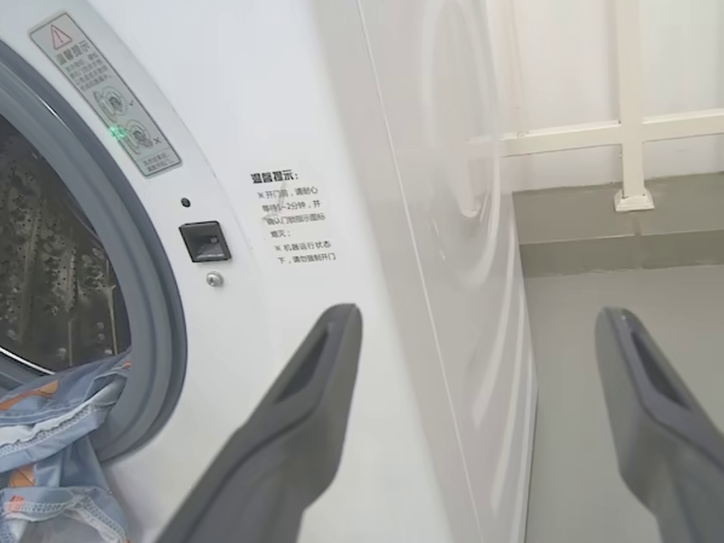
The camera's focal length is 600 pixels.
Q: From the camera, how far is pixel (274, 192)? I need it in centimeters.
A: about 27.2 cm
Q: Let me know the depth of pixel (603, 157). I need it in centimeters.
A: about 102.5 cm
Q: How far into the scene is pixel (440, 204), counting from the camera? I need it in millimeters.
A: about 365 mm
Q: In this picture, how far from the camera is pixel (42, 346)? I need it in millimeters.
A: about 660 mm
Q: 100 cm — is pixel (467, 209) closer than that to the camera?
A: yes
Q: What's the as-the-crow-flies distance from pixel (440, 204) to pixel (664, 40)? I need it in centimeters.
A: about 73.9 cm
